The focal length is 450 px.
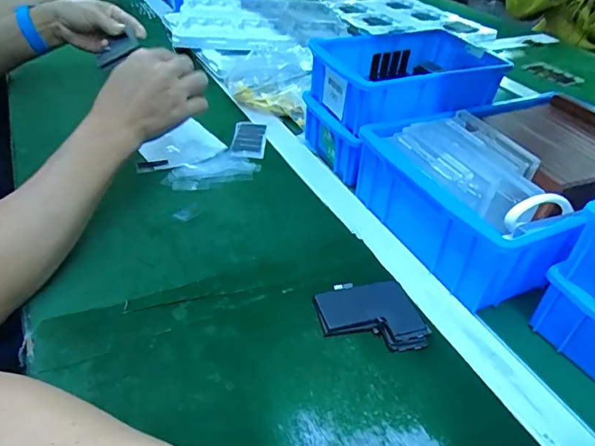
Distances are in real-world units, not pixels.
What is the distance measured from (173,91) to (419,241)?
0.279m

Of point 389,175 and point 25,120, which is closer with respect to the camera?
point 389,175

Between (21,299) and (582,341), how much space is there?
0.427 m

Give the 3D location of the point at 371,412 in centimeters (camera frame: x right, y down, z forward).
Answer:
(5.1, 13.1, 30.6)

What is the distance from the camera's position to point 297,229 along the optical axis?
0.456 metres

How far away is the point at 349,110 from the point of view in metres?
0.504

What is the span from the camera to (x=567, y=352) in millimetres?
350

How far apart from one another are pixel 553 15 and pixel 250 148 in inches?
41.95

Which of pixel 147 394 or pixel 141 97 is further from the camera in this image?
pixel 141 97

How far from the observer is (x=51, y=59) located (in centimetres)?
70.0

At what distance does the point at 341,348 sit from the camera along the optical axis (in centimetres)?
34.7

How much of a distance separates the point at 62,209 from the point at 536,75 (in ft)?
2.789

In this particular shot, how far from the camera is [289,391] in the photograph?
31.3cm

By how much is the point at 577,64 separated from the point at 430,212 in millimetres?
768

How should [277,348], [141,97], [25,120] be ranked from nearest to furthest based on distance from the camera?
[277,348], [141,97], [25,120]

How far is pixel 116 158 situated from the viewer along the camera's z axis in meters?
0.401

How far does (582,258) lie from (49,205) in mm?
406

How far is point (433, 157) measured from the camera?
1.468 feet

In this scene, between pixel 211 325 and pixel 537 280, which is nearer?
pixel 211 325

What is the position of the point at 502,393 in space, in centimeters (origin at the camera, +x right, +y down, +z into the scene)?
(14.7, 12.3, 32.4)

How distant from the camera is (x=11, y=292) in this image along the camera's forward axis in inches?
13.08

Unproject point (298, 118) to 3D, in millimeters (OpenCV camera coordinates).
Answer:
(1, -145, 643)

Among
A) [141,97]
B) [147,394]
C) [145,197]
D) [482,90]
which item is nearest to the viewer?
[147,394]
